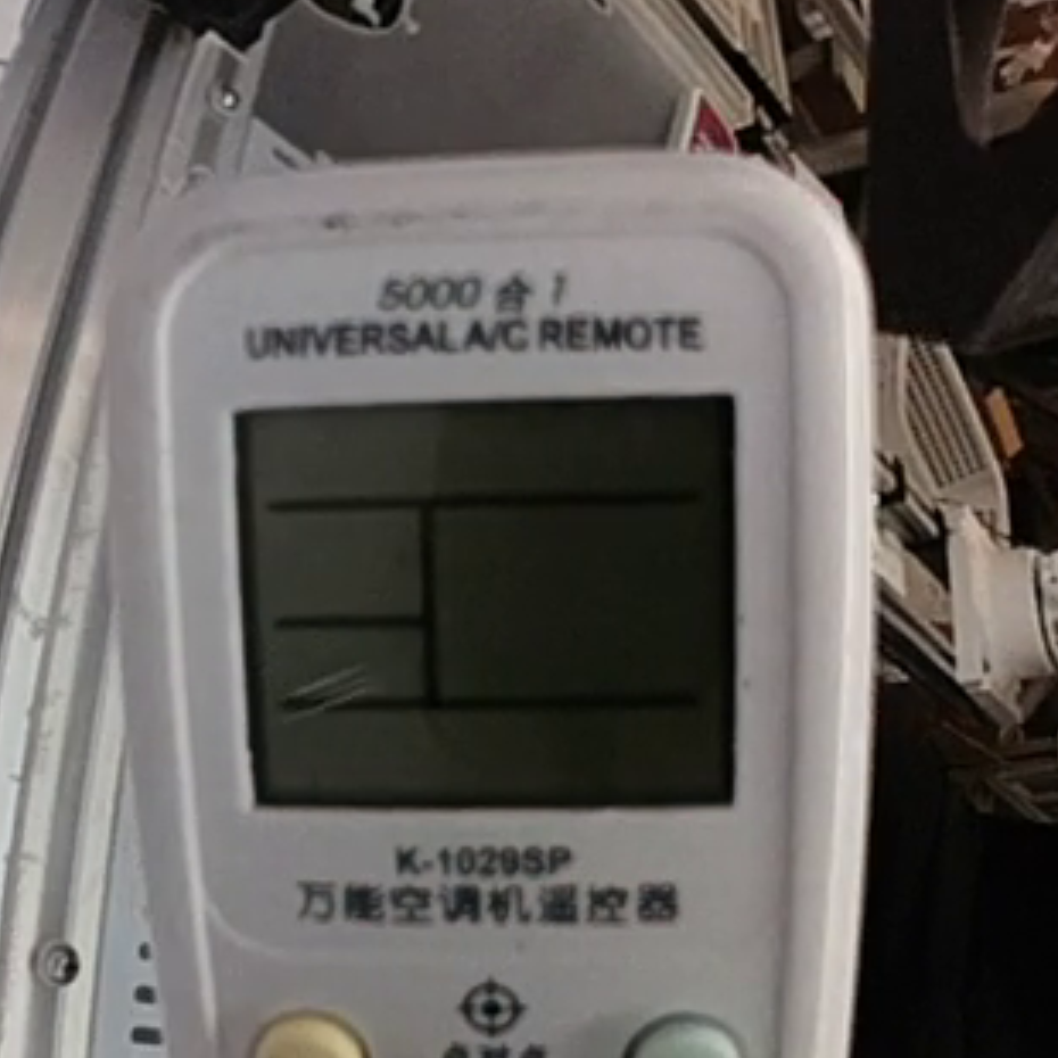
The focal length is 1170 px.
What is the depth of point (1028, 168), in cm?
9.3
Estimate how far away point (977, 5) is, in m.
0.11
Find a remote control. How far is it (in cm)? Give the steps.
Pixel: (489, 530)
Endpoints: (138, 786), (865, 786)
Size in pixels = 865 − 138 = 727 px
Real size ≈ 4.7 cm
Depth = focal length × real size / size in pixels = 1170 × 4.7 / 727 = 7.6 cm
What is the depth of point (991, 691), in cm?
85.9
